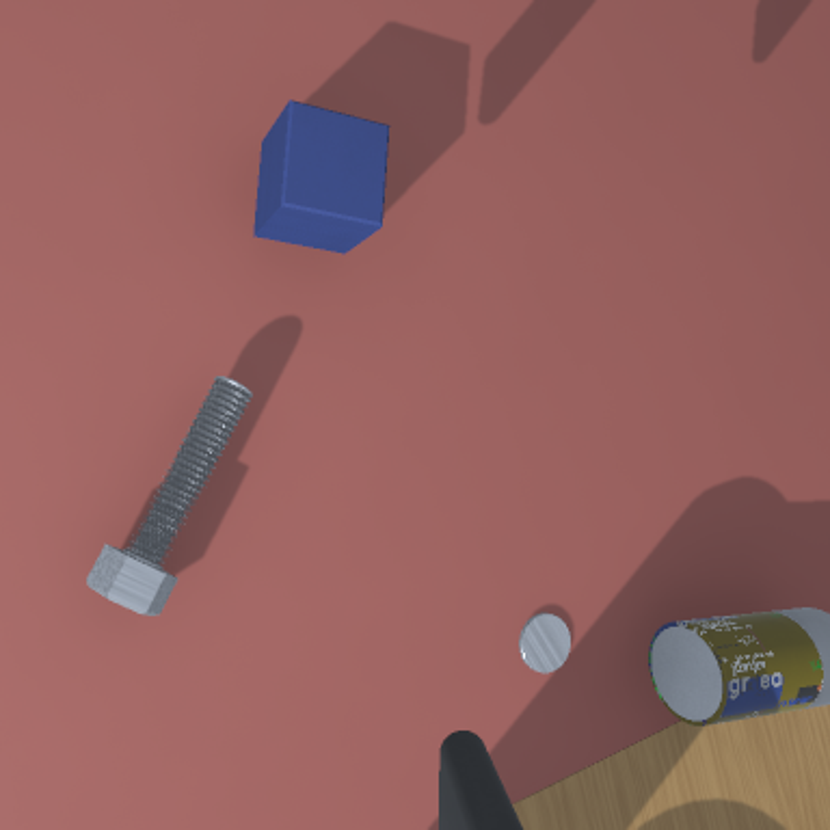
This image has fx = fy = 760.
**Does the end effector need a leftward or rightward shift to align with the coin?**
right

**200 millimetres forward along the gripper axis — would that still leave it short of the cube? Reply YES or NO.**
NO

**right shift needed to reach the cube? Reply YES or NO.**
YES

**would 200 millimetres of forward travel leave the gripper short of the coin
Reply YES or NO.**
NO

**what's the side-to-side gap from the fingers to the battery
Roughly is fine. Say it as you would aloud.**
right one hundred sixty-one millimetres

